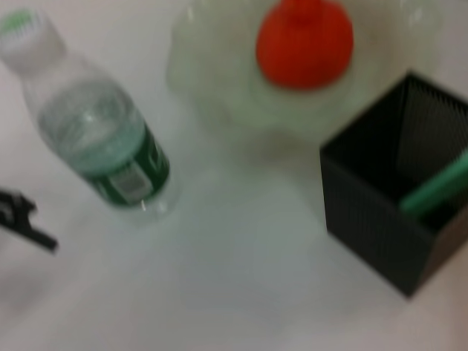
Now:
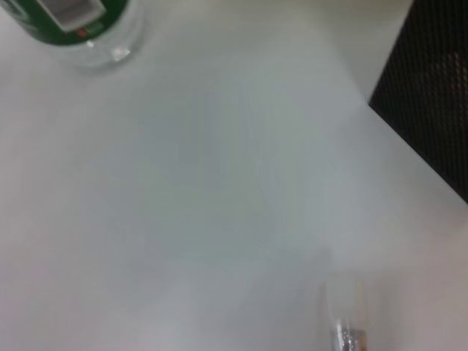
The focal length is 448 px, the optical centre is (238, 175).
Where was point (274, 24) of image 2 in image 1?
[261, 184]
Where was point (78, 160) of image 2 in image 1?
[132, 283]
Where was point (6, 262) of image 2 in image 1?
out of view
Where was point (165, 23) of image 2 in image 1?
[191, 188]
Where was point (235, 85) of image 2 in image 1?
[237, 225]
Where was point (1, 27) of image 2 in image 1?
[85, 198]
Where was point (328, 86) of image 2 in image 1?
[299, 222]
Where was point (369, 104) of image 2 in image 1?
[326, 232]
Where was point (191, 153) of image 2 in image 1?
[208, 273]
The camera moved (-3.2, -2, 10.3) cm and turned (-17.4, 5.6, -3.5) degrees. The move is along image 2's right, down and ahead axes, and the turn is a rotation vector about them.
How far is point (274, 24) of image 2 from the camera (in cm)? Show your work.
Match in image 1: (261, 184)
Lens distortion: small
Corrected for the turn = (261, 184) rotated by (17.4, -5.6, 3.5) degrees = (221, 45)
Disparity in x = 221 - 274 = -53 px
Pixels from centre = 221 - 238 = -17 px
Depth = (focal length · move right - pixels from centre · move ahead) / disparity = (448 · (-3.2) - (-17) · 10.3) / (-53) = (-1433.6 - (-175.1)) / (-53) = -1258.5 / (-53) = 23.7 cm
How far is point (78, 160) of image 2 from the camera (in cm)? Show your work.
Match in image 1: (132, 283)
Lens distortion: small
Corrected for the turn = (132, 283) rotated by (17.4, -5.6, 3.5) degrees = (85, 138)
Disparity in y = 138 - 160 = -22 px
Pixels from centre = 138 - 175 = -37 px
Depth = (focal length · move down - pixels from centre · move ahead) / disparity = (448 · (-2) - (-37) · 10.3) / (-22) = (-896 - (-381.1)) / (-22) = -514.9 / (-22) = 23.4 cm
